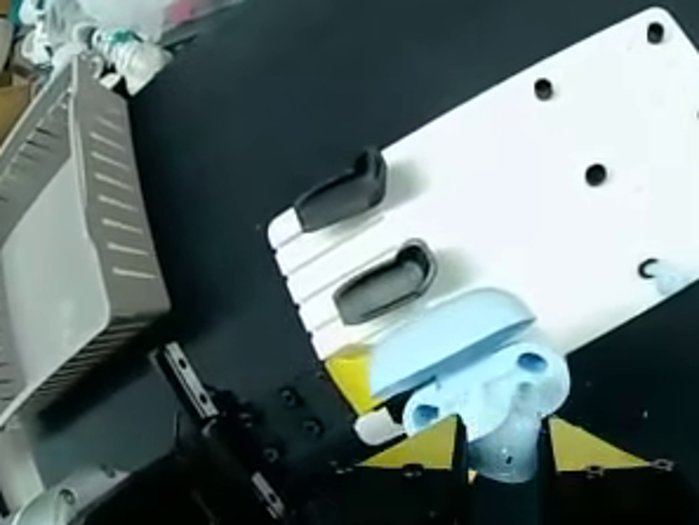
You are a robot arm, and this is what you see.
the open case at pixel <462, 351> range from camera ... 11.7 cm
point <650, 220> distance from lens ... 23.4 cm
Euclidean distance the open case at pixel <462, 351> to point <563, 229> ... 17.1 cm
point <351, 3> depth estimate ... 33.6 cm
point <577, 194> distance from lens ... 25.3 cm
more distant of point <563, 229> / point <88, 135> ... point <88, 135>
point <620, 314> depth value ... 24.1 cm
